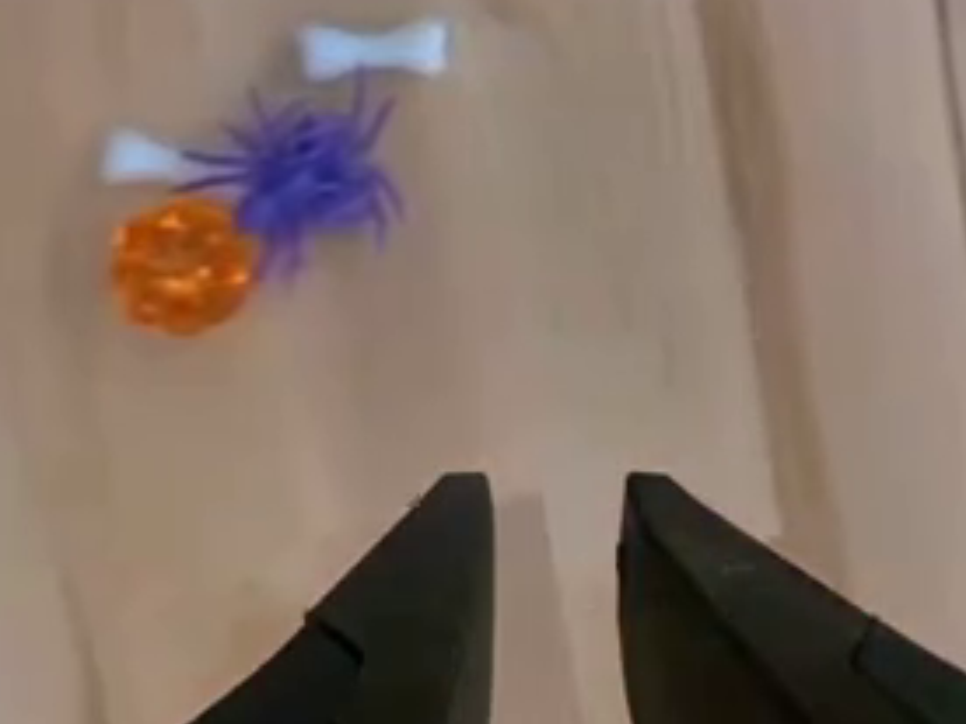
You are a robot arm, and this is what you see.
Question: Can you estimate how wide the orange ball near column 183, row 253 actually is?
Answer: 2.3cm

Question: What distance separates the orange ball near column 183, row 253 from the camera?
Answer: 19.1cm

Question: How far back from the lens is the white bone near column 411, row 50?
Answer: 19.6cm

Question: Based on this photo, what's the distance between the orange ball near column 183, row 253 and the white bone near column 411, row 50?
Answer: 5.2cm

